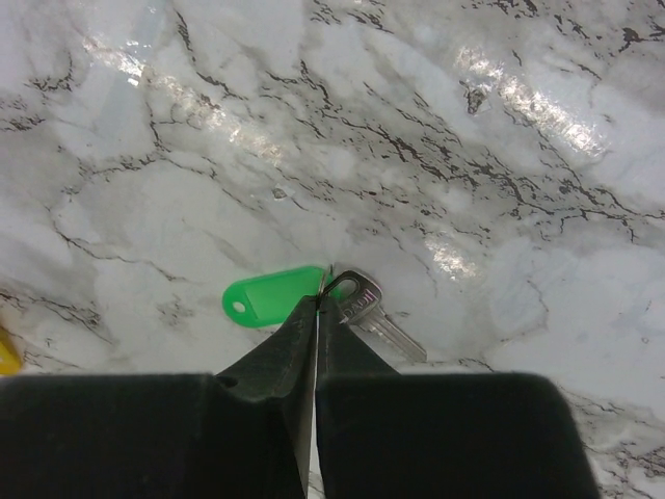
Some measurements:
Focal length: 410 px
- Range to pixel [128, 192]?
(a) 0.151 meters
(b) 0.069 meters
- a
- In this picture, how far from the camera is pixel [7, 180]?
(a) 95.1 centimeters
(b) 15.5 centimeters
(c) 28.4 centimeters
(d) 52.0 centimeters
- b
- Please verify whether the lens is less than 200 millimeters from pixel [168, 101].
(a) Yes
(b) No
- a
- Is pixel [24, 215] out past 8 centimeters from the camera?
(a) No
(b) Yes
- b
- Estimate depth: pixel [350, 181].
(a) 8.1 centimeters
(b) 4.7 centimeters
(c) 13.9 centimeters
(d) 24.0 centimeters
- c
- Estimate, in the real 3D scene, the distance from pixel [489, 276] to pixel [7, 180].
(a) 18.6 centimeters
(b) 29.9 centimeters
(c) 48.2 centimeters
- a
